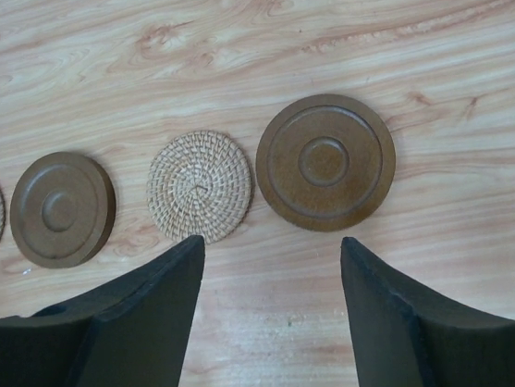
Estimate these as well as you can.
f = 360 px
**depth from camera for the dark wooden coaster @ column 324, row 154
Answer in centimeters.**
28.3 cm

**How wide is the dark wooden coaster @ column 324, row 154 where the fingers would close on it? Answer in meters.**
0.108 m

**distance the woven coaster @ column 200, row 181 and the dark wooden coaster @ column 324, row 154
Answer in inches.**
4.3 in

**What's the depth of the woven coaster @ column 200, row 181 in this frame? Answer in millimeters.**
308 mm

